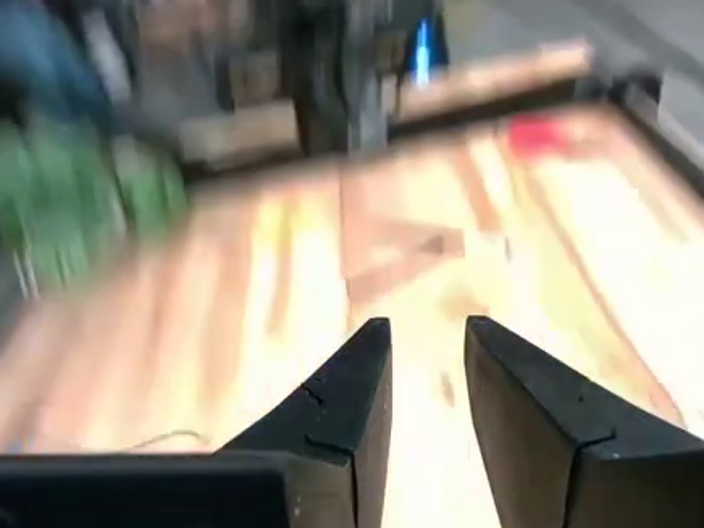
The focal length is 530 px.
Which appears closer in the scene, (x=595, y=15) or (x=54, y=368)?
(x=54, y=368)

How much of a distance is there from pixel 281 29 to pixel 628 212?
365 mm

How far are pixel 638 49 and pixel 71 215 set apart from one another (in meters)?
2.910

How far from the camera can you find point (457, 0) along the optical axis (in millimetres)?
3806

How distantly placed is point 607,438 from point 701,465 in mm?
20

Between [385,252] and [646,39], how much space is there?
2906 mm

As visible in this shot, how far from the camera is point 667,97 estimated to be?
2.221 metres

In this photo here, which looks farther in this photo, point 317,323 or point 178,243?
point 178,243

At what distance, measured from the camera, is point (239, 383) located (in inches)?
18.08

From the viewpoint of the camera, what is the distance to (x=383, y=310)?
1.572ft

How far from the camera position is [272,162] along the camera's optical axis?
698 millimetres

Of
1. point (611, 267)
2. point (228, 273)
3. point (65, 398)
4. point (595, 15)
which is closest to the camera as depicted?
point (611, 267)

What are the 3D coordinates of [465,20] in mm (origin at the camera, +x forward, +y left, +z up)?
(3458, -765, 1633)

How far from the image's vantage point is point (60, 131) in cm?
63.9

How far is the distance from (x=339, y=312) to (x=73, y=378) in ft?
0.859

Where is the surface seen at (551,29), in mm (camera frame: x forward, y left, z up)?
(3042, -1191, 1397)

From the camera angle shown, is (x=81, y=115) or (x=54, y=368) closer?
(x=54, y=368)

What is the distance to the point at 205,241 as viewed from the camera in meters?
0.634

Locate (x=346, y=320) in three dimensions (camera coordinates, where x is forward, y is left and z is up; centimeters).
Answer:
(48.3, 0.4, -5.1)

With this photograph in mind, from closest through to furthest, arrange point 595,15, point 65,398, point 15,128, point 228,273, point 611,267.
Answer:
point 611,267 → point 65,398 → point 228,273 → point 15,128 → point 595,15

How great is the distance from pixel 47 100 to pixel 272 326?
0.397 m

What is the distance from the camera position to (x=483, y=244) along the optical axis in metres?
0.510

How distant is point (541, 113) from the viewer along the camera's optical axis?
66.1 cm
